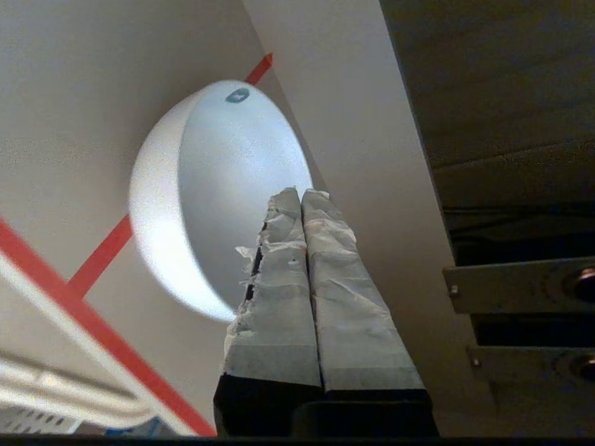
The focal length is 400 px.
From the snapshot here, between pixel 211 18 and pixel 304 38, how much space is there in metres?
0.081

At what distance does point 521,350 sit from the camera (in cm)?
50.2

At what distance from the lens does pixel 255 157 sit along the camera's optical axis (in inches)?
9.29

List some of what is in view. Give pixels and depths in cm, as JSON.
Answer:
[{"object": "dish", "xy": [216, 191], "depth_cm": 23.6}]

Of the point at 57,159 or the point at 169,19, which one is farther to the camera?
the point at 169,19

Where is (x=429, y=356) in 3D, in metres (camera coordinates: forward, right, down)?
(0.536, 0.170, 0.174)

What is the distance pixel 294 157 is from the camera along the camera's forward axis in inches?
9.55

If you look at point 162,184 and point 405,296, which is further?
point 405,296

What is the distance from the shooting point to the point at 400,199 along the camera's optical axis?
1.295ft

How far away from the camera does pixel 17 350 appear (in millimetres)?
229

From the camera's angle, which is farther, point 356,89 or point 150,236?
point 356,89

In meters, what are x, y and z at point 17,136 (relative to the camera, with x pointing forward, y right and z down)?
(0.158, -0.116, -0.036)

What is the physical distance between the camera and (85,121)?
18.7 cm

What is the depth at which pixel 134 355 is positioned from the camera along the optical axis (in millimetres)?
197

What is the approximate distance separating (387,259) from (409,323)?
0.109m

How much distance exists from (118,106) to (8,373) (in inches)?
6.79

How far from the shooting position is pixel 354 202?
1.348 ft

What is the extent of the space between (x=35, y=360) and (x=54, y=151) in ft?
0.477
